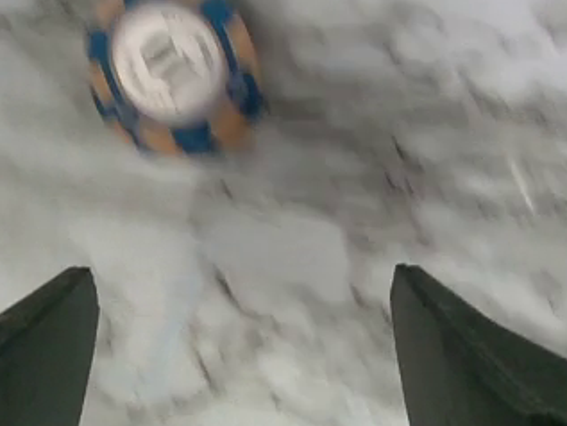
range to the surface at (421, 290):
13 centimeters.
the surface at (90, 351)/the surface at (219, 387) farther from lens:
The surface at (219, 387).
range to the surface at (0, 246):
21 centimeters.
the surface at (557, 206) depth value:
18 centimeters.
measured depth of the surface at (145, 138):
18 centimeters.
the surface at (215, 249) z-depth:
20 centimeters.
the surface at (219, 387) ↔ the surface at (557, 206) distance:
12 centimeters.
